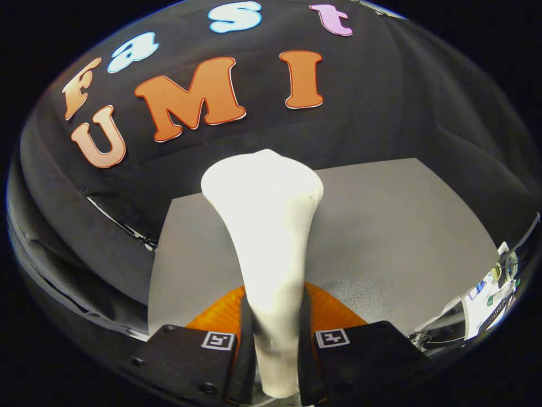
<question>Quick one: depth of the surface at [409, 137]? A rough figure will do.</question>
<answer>The depth is 78 centimetres.</answer>
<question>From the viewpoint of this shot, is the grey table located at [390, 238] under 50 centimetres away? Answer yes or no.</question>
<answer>yes</answer>
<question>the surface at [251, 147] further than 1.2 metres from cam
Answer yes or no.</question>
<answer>no</answer>
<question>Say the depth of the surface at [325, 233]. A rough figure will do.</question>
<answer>26 centimetres from the camera.</answer>
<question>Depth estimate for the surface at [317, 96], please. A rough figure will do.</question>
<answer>63 centimetres, roughly.</answer>
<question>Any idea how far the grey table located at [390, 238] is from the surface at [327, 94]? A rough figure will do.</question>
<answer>71 centimetres or so.</answer>
